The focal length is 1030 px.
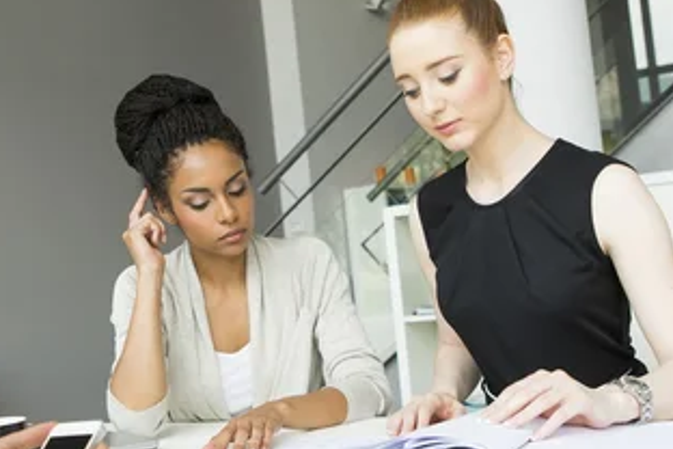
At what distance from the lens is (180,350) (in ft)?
6.85

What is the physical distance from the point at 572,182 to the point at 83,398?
10.2 ft

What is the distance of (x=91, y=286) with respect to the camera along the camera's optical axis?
14.6ft

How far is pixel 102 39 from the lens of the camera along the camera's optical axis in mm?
4640

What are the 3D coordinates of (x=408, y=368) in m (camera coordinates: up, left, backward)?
(-0.49, -0.24, -3.58)

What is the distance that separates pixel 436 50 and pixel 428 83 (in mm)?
56

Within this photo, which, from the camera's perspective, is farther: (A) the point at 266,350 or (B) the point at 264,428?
(A) the point at 266,350

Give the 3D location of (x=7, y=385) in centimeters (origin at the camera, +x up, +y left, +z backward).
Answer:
(-65, 132, -403)

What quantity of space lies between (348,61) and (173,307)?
395cm

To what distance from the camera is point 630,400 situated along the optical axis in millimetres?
1306

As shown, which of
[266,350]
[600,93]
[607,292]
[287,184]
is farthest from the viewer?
[287,184]

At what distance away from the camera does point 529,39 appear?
317 centimetres

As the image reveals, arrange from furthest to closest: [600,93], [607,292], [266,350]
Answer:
[600,93] → [266,350] → [607,292]

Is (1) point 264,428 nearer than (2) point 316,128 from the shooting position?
Yes

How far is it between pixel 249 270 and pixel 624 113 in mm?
2398

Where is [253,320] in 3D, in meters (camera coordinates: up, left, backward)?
(-0.20, 0.17, -2.10)

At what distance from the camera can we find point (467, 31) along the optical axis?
1.78m

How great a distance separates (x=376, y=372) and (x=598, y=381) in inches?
15.6

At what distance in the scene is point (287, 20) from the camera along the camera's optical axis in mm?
5576

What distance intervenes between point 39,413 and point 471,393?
2.70m

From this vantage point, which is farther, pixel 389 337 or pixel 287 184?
pixel 287 184

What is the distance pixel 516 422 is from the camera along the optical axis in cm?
119

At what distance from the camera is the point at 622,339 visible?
70.7 inches
